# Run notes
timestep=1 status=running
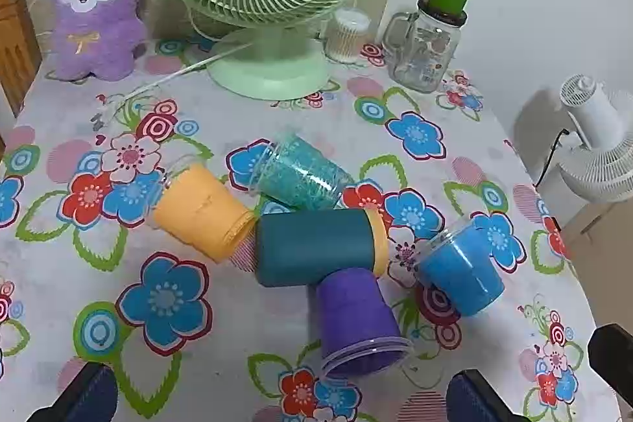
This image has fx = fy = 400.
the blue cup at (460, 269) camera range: 0.332 meters
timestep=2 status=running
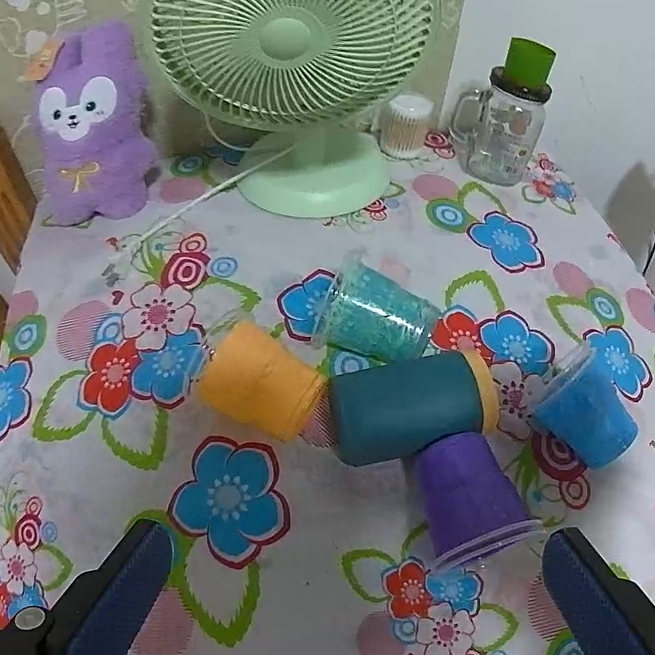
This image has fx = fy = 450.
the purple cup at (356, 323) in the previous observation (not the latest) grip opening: 0.060 meters
